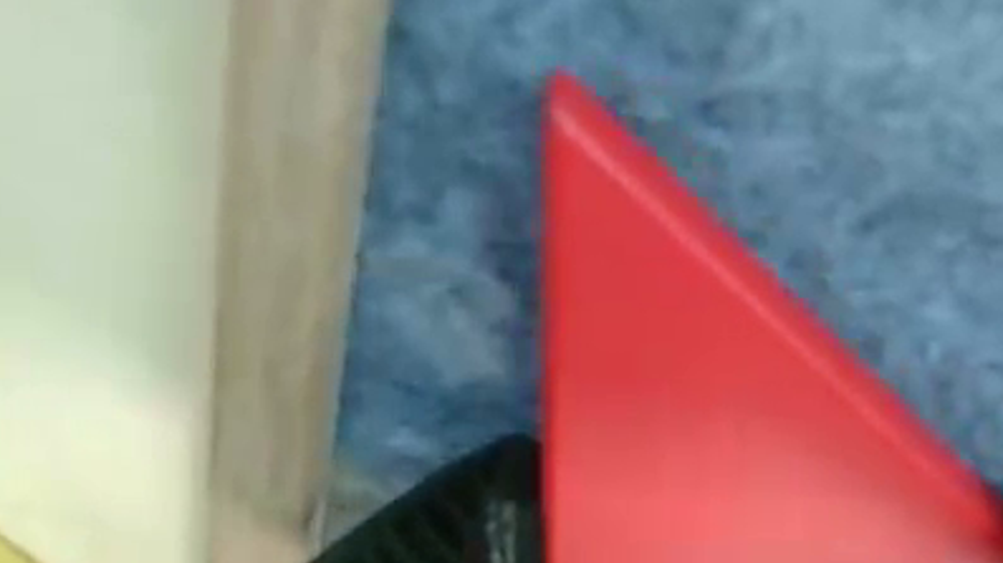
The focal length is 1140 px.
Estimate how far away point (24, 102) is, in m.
0.092
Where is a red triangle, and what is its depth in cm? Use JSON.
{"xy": [761, 533], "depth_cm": 10.6}
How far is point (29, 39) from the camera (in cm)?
8.9
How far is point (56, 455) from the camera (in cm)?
11.3
